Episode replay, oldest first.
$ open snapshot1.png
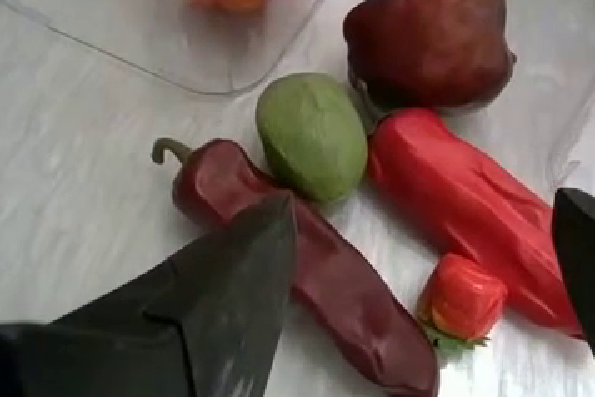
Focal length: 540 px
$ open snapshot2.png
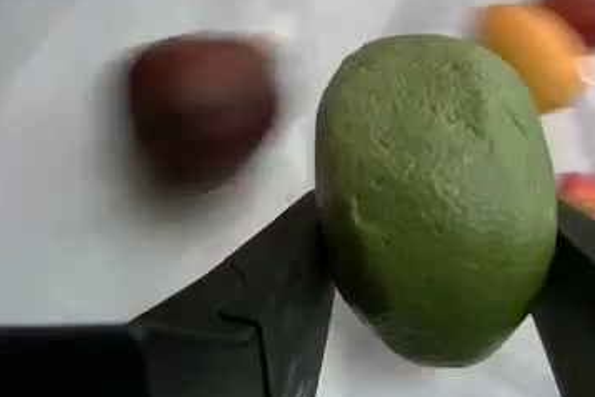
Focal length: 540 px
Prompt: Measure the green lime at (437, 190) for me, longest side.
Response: 5.3 centimetres.

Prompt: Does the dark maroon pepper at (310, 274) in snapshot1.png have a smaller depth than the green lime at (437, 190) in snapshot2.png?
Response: No.

